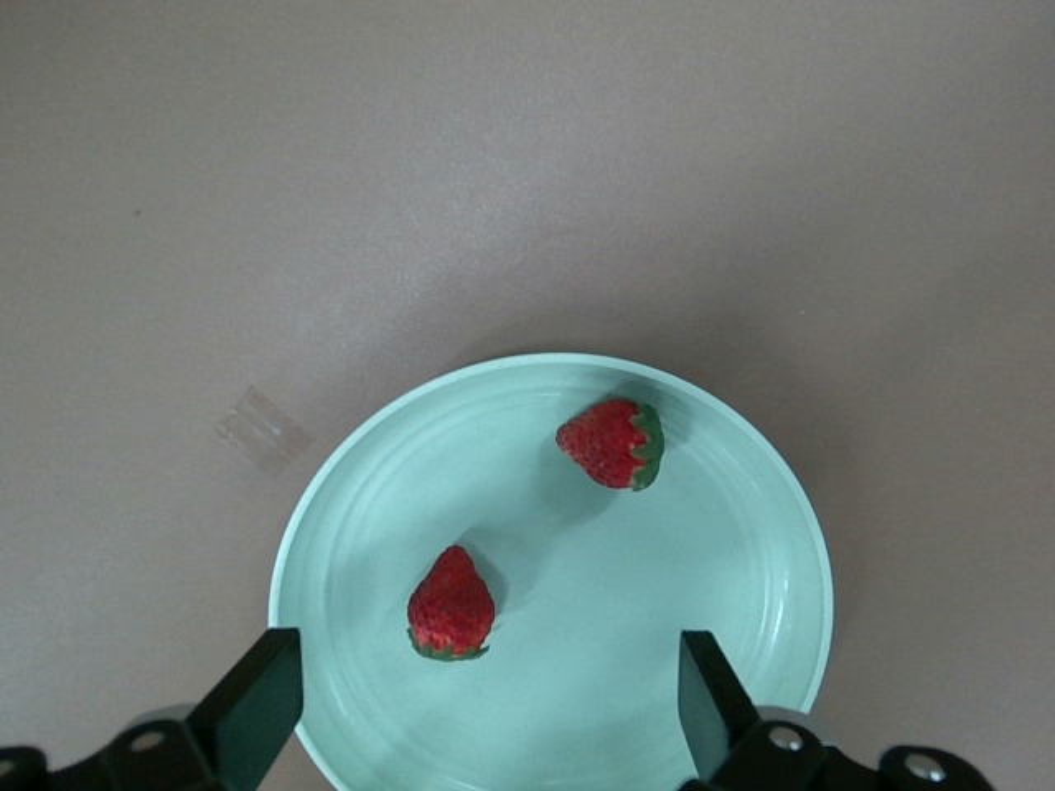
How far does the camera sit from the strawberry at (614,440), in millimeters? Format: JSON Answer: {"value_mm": 208}
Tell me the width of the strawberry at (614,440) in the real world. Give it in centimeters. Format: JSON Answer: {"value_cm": 3.6}
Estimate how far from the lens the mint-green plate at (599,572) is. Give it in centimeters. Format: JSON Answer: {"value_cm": 24.0}
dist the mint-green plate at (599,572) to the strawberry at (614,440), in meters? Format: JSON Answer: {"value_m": 0.061}
